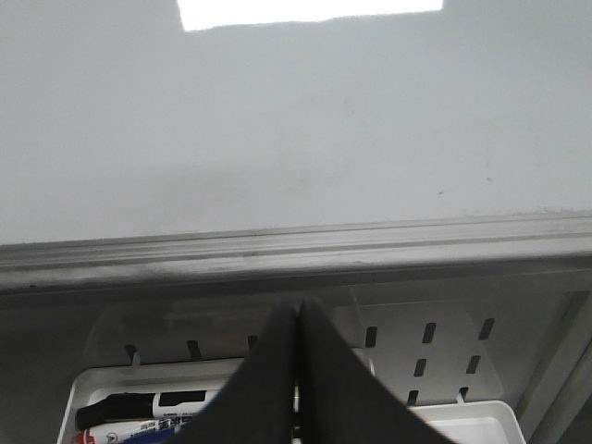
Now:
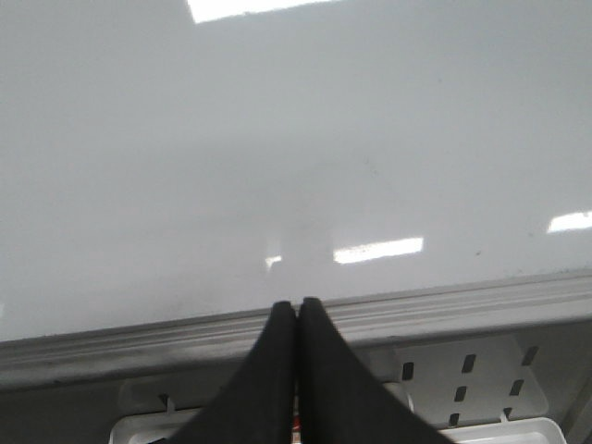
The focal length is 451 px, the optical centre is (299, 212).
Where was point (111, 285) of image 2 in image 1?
[93, 201]
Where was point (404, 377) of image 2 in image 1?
[368, 344]
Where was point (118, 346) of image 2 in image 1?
[96, 256]
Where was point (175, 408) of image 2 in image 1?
[140, 363]
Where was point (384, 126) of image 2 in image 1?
[363, 72]
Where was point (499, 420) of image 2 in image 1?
[456, 401]
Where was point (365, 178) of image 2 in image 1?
[343, 118]
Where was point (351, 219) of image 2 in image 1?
[328, 156]
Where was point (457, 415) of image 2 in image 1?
[416, 393]
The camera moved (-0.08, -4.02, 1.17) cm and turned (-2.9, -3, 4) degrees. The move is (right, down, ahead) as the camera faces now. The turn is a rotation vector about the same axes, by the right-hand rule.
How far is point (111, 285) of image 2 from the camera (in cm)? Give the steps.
Match in image 1: (93, 201)
Lens distortion: small
With the camera's turn undone = (93, 201) rotated by (2.9, 3, -4) degrees = (120, 192)
Parallax in y = 192 - 285 = -93 px
Pixels from centre = 192 - 212 = -20 px
Depth = (focal length * move down - pixels from centre * move ahead) / parallax = (451 * (-4.02) - (-20) * 1.17) / (-93) = (-1813.02 - (-23.4)) / (-93) = -1789.62 / (-93) = 19.2 cm
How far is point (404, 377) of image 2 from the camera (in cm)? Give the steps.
Match in image 1: (368, 344)
Lens distortion: small
With the camera's turn undone = (368, 344) rotated by (2.9, 3, -4) degrees = (400, 315)
Parallax in y = 315 - 377 = -62 px
Pixels from centre = 315 - 212 = 103 px
Depth = (focal length * move down - pixels from centre * move ahead) / parallax = (451 * (-4.02) - 103 * 1.17) / (-62) = (-1813.02 - 120.51) / (-62) = -1933.53 / (-62) = 31.2 cm
